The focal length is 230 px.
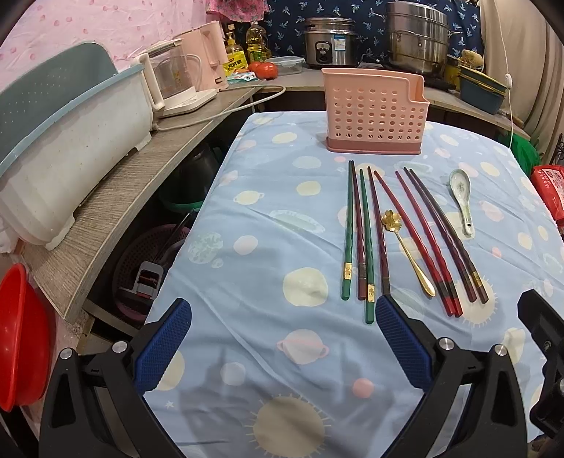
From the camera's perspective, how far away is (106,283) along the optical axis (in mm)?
477

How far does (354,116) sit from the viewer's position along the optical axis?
32.2 cm

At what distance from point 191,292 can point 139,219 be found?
505 mm

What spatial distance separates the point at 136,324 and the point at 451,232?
2.039 feet

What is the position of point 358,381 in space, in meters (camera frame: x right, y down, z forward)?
(0.065, 0.129, 0.151)

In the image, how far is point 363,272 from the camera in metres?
0.217

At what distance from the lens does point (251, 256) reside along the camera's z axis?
0.254 m

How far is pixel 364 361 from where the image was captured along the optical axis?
0.531 feet

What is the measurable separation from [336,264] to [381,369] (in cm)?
11.8

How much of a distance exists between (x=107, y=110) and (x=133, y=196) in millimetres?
180

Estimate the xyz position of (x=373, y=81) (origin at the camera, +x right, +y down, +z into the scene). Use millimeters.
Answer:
(137, -222, 268)

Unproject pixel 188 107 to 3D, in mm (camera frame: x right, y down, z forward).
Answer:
(-234, -303, 471)

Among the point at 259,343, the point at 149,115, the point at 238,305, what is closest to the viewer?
the point at 259,343

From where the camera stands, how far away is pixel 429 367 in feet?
0.180

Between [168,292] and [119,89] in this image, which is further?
[119,89]

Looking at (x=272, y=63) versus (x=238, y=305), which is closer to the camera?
(x=238, y=305)

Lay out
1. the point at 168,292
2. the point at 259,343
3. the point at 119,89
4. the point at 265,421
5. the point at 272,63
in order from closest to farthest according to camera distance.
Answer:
1. the point at 265,421
2. the point at 259,343
3. the point at 168,292
4. the point at 119,89
5. the point at 272,63

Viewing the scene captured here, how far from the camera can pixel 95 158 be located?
0.882 feet

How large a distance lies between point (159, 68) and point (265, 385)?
2.189 ft

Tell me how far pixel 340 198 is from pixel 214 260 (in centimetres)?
18.3

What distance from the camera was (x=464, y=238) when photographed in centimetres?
22.2

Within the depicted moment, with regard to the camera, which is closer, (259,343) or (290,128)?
(259,343)

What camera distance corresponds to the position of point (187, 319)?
10.4 centimetres
